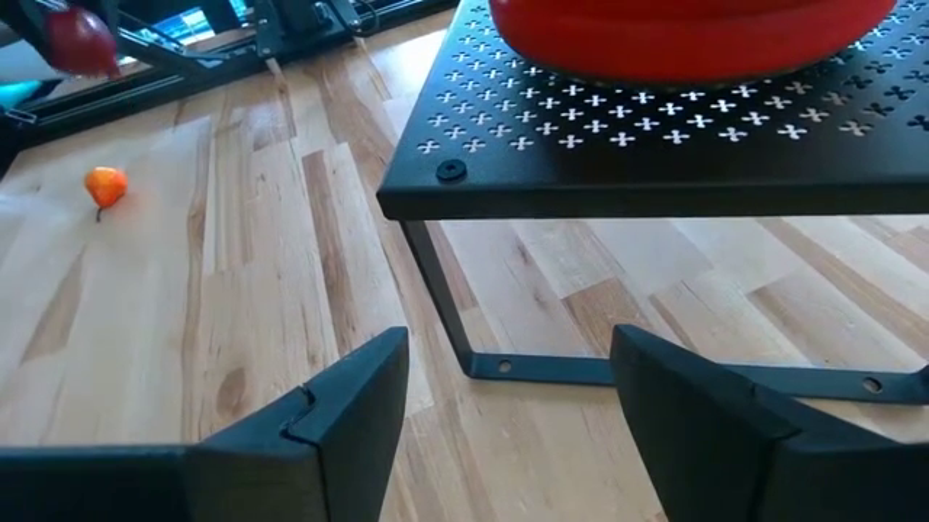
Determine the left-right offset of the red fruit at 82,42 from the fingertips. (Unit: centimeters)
Roughly 28.1 centimeters left.
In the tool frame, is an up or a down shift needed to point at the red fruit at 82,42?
In the end effector's frame, the vertical direction toward the red fruit at 82,42 is up.
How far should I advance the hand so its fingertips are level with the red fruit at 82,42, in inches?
10.1 inches or so.
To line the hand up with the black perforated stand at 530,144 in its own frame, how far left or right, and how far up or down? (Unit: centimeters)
The gripper should go 0.8 centimeters right and 3.7 centimeters up.
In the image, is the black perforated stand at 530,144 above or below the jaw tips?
The black perforated stand at 530,144 appears above the jaw tips in the image.
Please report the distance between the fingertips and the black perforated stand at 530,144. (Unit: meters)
0.073 meters, roughly.
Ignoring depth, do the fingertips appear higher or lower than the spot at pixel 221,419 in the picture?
The fingertips are higher in the picture.
